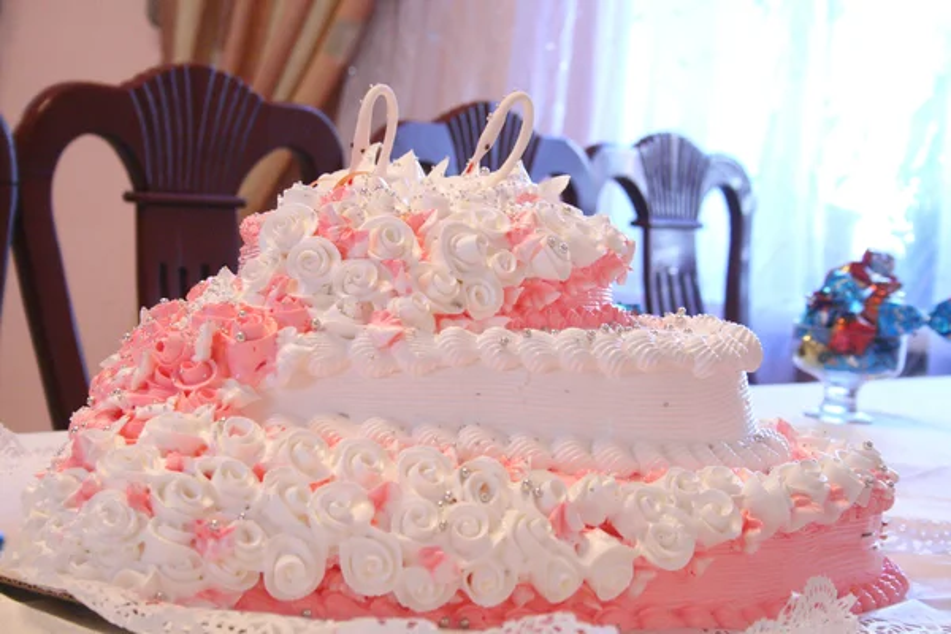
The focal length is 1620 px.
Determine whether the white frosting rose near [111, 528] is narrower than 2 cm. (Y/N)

N

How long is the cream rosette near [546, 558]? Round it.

6 cm

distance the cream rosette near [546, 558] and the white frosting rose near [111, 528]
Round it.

25 cm

